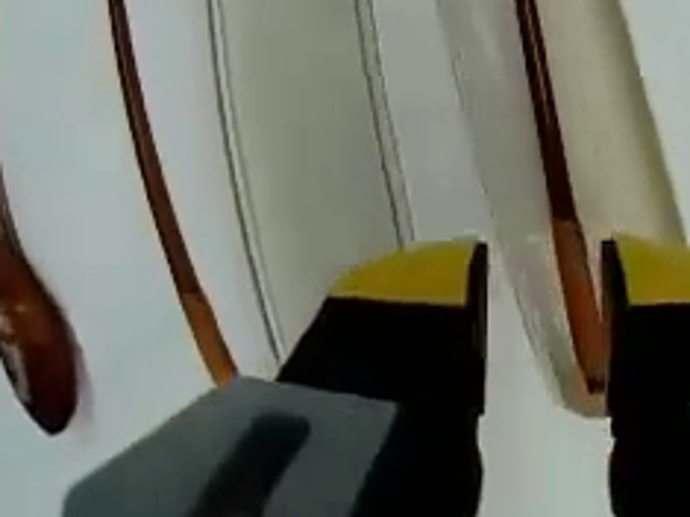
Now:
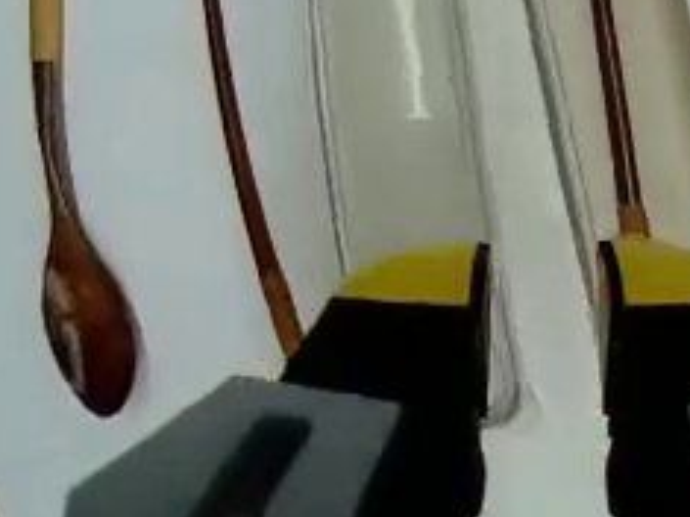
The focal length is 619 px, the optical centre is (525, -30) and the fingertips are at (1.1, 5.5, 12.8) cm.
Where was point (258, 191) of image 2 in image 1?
[173, 208]
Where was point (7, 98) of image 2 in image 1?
out of view
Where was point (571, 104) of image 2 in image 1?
[483, 93]
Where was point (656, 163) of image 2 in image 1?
[584, 152]
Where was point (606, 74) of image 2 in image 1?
[529, 61]
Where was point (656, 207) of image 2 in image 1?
[585, 198]
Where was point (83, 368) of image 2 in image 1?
[29, 388]
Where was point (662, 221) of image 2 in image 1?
[592, 213]
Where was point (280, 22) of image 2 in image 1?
[186, 27]
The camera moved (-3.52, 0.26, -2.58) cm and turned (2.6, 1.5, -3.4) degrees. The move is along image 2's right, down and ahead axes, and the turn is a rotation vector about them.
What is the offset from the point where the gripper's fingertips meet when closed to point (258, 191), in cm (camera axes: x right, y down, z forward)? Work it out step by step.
Same point in image 1: (173, 208)
Lens distortion: too large to triangulate
Depth ~ 19.3 cm
Right of the camera ~ -9.4 cm
Down from the camera ~ 7.8 cm
From the fingertips = (right, down, depth) - fingertips = (-9.4, 7.8, 19.3) - (1.1, 5.5, 12.8) = (-10.5, 2.3, 6.5) cm
Between the fingers? no
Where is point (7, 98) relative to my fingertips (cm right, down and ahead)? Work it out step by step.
Same point in image 1: out of view, so can't triangulate
Depth ~ 18.0 cm
Right of the camera ~ -20.9 cm
Down from the camera ~ 5.2 cm
From the fingertips = (right, down, depth) - fingertips = (-20.9, 5.2, 18.0) - (1.1, 5.5, 12.8) = (-22.0, -0.3, 5.2) cm
Between the fingers? no
